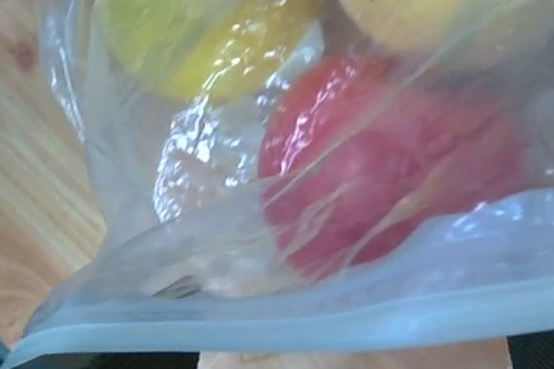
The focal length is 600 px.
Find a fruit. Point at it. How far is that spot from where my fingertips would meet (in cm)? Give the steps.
Where the fingertips would meet: pixel (354, 303), depth ≈ 14.9 cm
Fruit: pixel (371, 155), depth ≈ 16.6 cm
Forward = object depth - fingertip depth = 16.6 - 14.9 = 1.7 cm
Right of the fingertips ≈ 0.4 cm
Down from the fingertips ≈ -3.9 cm
Distance = √(forward² + right² + down²) = √(1.7² + 0.4² + (-3.9)²) = 4.3 cm
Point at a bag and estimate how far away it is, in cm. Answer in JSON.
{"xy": [391, 109], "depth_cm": 16.8}
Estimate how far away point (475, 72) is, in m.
0.170
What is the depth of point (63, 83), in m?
0.272
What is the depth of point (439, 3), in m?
0.155
